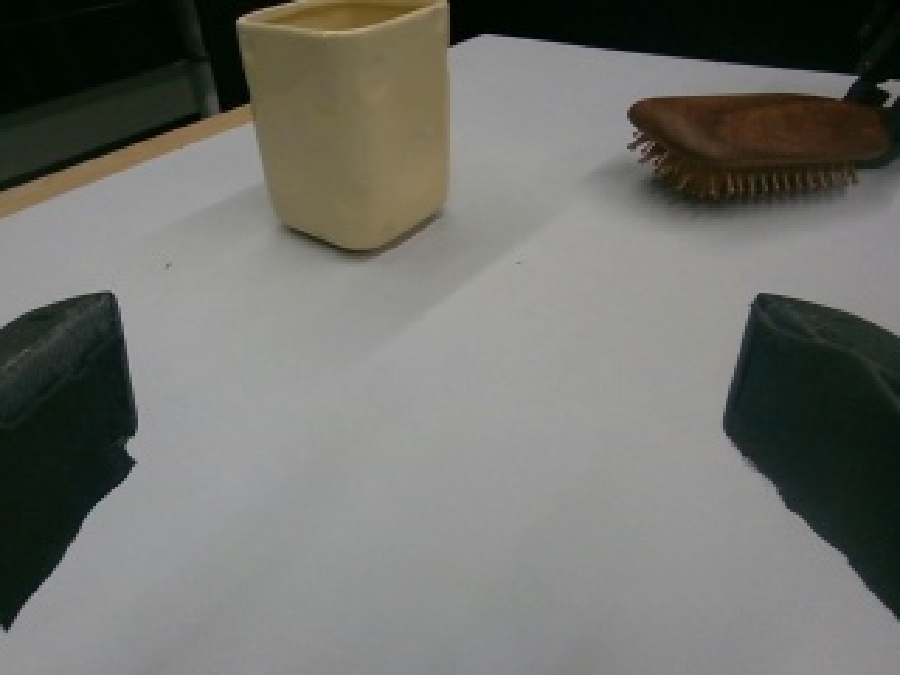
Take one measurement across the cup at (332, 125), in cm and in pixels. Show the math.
True size ≈ 9.6 cm
Endpoints: (257, 125), (448, 125)
Size in pixels = 448 − 257 = 191 px
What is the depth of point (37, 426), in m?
0.071
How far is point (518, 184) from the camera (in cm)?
38.1
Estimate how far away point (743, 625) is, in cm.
16.1
